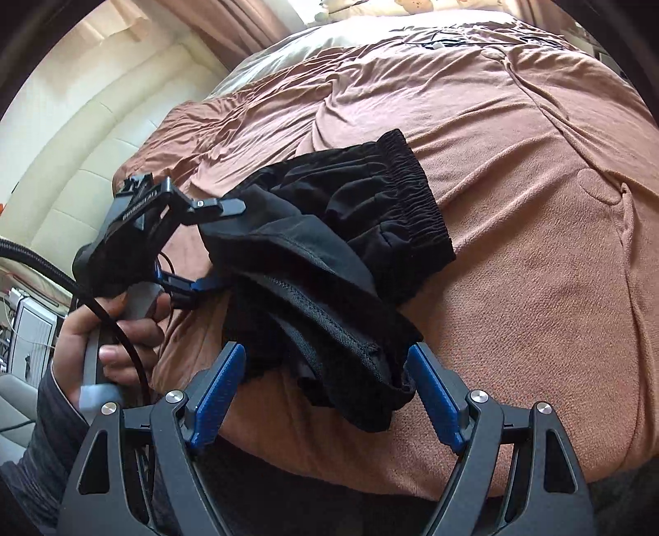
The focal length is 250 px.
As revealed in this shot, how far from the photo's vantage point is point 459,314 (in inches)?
6.62

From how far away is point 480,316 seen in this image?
16.0 centimetres

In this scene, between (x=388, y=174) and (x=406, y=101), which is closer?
(x=388, y=174)

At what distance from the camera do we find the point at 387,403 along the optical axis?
128mm

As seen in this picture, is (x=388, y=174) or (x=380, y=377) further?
(x=388, y=174)

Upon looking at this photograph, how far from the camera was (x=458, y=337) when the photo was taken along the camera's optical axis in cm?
16.2

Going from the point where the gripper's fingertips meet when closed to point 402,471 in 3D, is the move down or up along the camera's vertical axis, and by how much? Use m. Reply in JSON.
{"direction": "down", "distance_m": 0.088}

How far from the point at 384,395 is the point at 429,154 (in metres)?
0.247

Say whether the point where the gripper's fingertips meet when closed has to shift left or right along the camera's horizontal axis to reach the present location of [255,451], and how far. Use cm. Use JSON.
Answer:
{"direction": "left", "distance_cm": 6.2}

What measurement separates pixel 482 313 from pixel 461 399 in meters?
0.109

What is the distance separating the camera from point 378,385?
125mm

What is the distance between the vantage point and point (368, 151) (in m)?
0.221

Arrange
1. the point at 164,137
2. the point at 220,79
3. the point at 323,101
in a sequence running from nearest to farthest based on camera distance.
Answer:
the point at 323,101 → the point at 164,137 → the point at 220,79

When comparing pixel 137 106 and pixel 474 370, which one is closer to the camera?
pixel 474 370

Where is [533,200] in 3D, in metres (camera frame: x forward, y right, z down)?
(0.166, 0.178, -0.072)

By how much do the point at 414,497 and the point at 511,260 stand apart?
0.189 metres

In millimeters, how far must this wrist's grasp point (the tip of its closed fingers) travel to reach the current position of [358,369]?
17

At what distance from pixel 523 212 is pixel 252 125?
0.611m

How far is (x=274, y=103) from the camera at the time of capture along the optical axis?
0.534 meters

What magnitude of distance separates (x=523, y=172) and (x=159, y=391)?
1.618ft

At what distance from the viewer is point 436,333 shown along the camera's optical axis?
0.171m

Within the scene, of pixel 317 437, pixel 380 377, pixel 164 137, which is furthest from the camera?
pixel 164 137

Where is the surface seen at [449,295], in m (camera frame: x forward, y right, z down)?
(0.179, 0.089, 0.009)

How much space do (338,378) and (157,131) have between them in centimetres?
108.7

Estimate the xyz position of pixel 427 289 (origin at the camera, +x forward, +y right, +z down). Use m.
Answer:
(0.189, 0.076, 0.004)

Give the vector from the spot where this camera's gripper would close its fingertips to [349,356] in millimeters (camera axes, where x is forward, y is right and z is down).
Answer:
(2, 10, 1)

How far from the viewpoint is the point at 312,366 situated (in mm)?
139
